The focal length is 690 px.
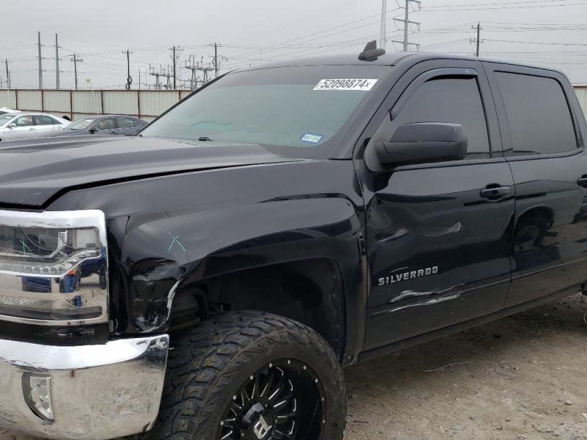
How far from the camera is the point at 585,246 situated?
434 centimetres

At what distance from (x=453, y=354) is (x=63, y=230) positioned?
3.22 meters

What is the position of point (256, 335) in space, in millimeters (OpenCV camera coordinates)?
(-134, 413, 2471)

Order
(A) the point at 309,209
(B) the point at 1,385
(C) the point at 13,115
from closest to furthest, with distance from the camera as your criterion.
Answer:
(B) the point at 1,385 < (A) the point at 309,209 < (C) the point at 13,115

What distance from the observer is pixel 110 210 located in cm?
224

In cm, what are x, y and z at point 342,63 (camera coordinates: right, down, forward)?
(25, -81, 361)

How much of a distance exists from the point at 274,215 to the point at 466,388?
2.12 m

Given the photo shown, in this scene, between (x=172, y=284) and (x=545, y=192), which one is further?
(x=545, y=192)

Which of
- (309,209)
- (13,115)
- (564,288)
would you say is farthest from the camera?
(13,115)

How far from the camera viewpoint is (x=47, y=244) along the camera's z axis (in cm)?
219

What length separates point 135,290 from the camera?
2.24 m

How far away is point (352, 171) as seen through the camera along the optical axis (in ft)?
9.76

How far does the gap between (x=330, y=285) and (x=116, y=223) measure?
3.32ft

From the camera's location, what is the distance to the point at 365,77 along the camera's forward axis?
3.39 meters

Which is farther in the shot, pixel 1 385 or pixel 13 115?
pixel 13 115

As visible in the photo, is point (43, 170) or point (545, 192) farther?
point (545, 192)

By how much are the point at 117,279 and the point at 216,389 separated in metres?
0.50

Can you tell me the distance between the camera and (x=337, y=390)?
2771 millimetres

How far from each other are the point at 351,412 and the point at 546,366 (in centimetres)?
157

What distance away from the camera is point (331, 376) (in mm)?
2731

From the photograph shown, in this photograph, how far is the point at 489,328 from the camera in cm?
532

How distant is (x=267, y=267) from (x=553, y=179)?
6.82 ft

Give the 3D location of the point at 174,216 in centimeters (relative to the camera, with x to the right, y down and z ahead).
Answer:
(-40, -1, 235)
